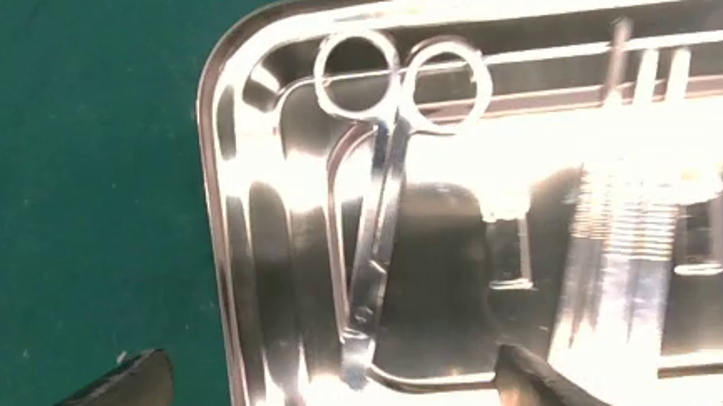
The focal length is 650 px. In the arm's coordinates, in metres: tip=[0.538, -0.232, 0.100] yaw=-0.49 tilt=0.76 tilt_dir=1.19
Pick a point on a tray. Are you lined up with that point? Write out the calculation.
Tray: at (707, 91)
Going straight down, the gripper lands at: (363, 302)
Error right in the picture ≈ 0.108 m
Error up in the picture ≈ 0.070 m
Picture right, in the arm's axes = (cos(yaw), sin(yaw)) = (cos(-0.49), sin(-0.49)) = (0.882, -0.471)
Picture up, in the arm's axes = (-sin(yaw), cos(yaw)) = (0.471, 0.882)
Move = error right × picture right + error up × picture up = 0.108 × (0.882, -0.471) + 0.070 × (0.471, 0.882) = (0.128, 0.011) m
Target = tip + move = (0.538, -0.232) + (0.128, 0.011) = (0.666, -0.221) m
Length of the move = √(0.128² + 0.011²) = 0.128 m
Lined up (within 0.02 m)? 0.128 ≥ 0.02, so no
